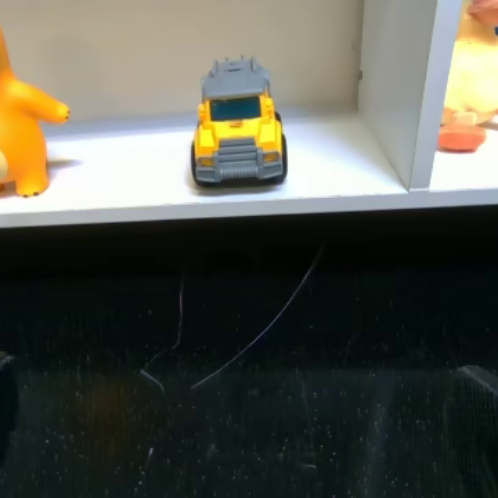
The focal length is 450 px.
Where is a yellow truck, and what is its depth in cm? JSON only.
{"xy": [240, 126], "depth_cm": 28.3}
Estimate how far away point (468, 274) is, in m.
0.348
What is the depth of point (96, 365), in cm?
30.9
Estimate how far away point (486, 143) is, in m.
0.325
